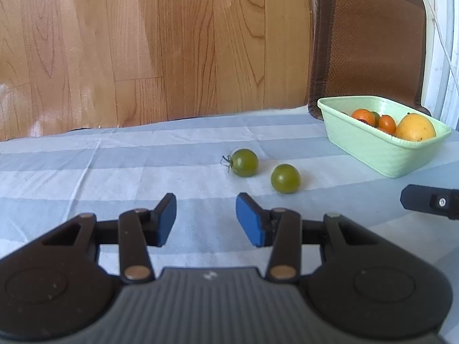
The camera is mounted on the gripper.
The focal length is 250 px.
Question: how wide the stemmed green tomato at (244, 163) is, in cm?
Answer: About 2.9 cm, judging by the image.

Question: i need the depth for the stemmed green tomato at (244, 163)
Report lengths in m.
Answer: Somewhere near 0.240 m.

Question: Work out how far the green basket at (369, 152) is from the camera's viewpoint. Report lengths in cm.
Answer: Around 24.4 cm.

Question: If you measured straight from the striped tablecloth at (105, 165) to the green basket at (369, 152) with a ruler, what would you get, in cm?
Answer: The distance is about 31.3 cm.

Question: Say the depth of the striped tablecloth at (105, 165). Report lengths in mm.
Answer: 275 mm or so.

